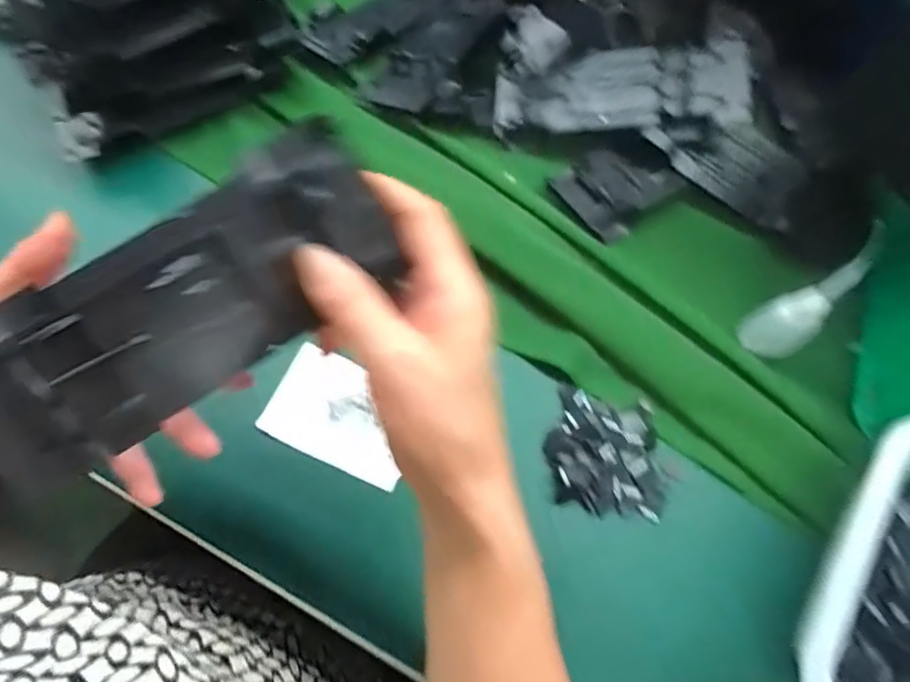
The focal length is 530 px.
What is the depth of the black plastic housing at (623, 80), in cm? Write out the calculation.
Edge pixels: (495, 93), (753, 81)
Actual span ≈ 21.6 cm
Span in pixels = √((753 - 495)² + (93 - 81)²) = 258 px
Depth = focal length · actual span / span in pixels = 530 · 21.6 / 258 = 44.4 cm
